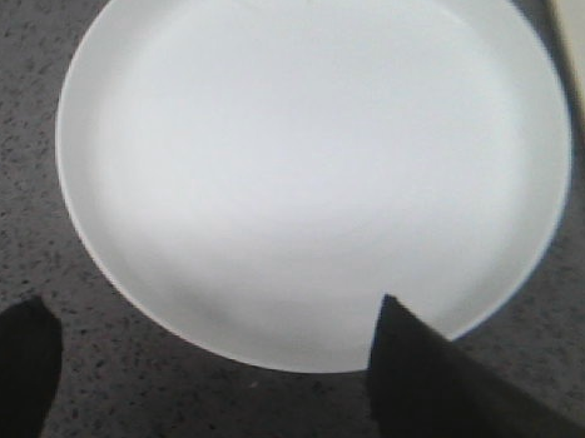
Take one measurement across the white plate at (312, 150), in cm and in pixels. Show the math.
Actual size ≈ 19.1 cm
Edge pixels: (55, 156), (570, 156)
Size in the image = 570 - 55 = 515 px
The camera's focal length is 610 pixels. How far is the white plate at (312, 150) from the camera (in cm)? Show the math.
Depth = focal length * actual size / size in the image = 610 * 19.1 / 515 = 22.6 cm
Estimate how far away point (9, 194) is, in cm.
25.3
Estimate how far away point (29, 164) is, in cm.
25.8
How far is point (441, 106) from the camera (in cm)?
24.4
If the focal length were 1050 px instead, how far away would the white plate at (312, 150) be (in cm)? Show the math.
Depth = focal length * actual size / size in the image = 1050 * 19.1 / 515 = 38.9 cm
